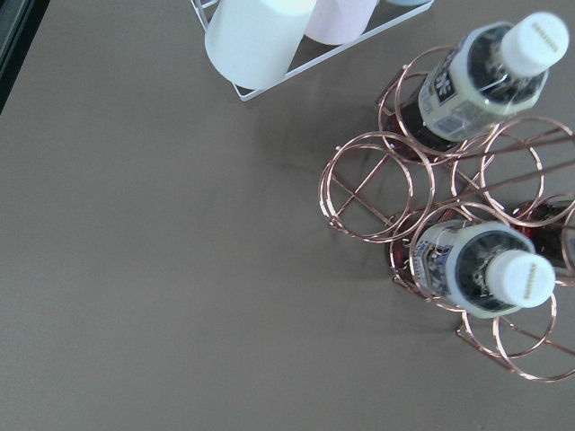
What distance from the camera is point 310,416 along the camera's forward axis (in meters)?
0.412

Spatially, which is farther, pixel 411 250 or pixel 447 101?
pixel 411 250

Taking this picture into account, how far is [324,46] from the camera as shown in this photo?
1.343 feet

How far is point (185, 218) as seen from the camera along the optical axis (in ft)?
1.347

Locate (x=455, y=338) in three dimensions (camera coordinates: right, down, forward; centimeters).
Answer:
(16.5, 11.9, 41.3)

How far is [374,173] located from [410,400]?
8.92 inches

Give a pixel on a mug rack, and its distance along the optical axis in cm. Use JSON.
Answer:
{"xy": [322, 59], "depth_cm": 40.9}

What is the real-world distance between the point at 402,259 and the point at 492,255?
13.5 cm

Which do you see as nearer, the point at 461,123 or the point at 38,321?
the point at 461,123

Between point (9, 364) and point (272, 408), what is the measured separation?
264 mm

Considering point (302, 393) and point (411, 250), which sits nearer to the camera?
point (411, 250)

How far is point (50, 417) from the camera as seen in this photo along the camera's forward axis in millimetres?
411

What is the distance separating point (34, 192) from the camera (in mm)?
410

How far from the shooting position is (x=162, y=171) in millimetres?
410

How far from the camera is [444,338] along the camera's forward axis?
413 millimetres

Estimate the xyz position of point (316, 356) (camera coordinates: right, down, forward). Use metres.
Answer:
(0.028, 0.136, 0.412)

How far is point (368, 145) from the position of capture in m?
0.407

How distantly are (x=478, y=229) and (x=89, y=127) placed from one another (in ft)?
1.186
